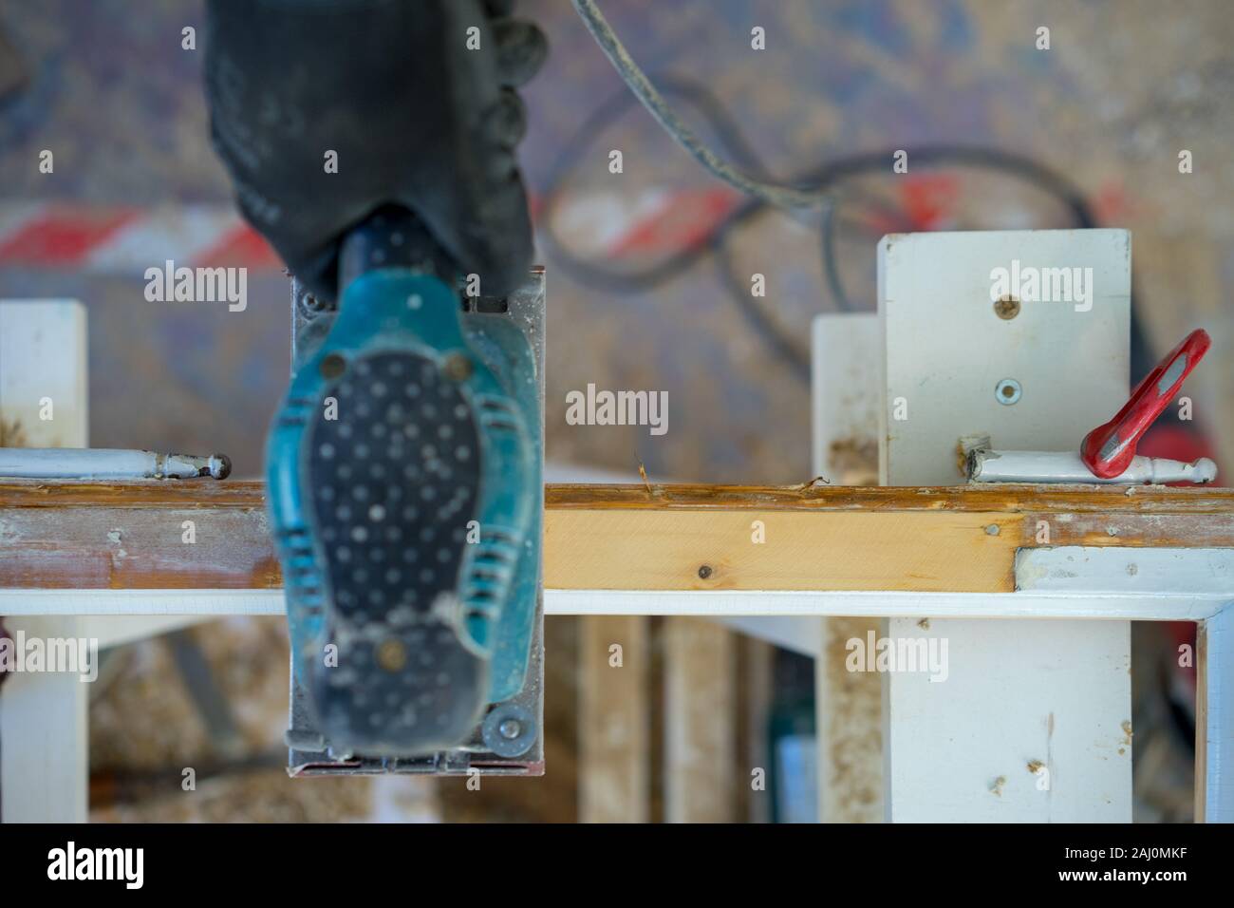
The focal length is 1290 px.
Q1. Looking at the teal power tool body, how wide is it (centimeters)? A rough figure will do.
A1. about 9 cm

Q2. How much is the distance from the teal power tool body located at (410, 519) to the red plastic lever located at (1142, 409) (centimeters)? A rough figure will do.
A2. about 32 cm

